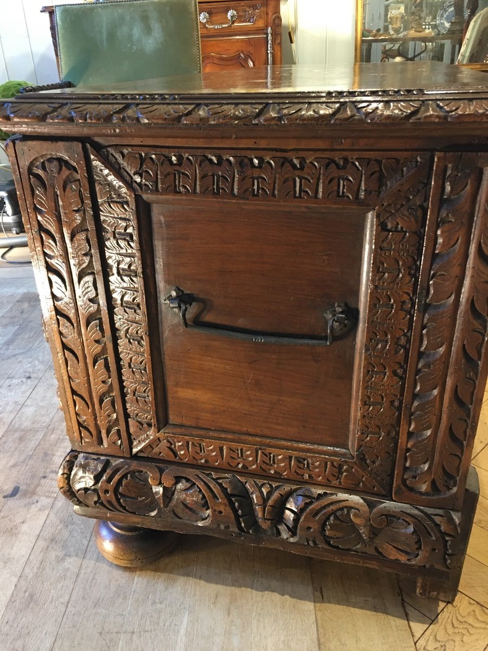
Physically, the bun foot is about 11.8 cm in length.
Tip to tip, the carved pilaster located at x=74, y=293 measures about 41.5 cm.
Between the bun foot and the cabinet door panel located at x=260, y=305, the greater distance from the camera belongs to the bun foot.
Measured across, the cabinet door panel located at x=260, y=305 comes to 29.8 cm.
